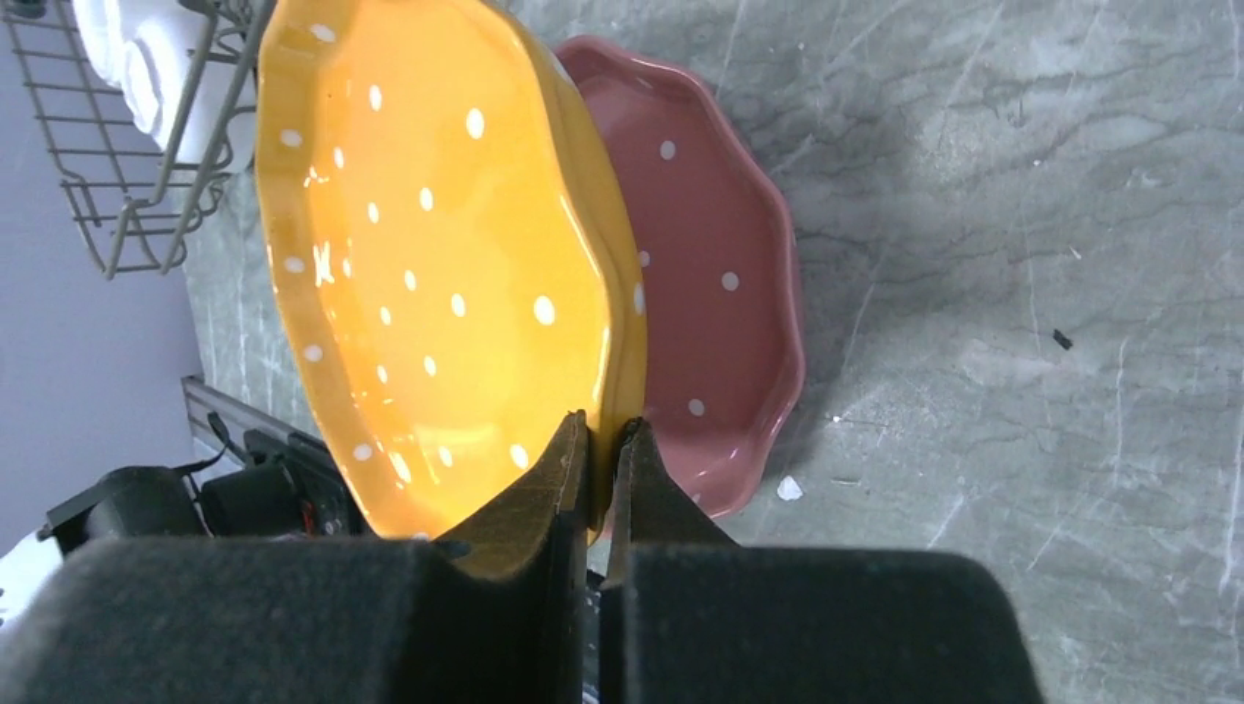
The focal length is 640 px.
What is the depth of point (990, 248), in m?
0.174
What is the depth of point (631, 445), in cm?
11.9
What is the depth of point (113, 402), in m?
0.670
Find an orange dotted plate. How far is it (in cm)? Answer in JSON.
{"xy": [455, 260], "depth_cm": 18.5}
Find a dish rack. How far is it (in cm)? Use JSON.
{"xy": [101, 145], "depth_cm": 62.9}
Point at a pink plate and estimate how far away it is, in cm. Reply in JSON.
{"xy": [706, 204], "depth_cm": 21.8}
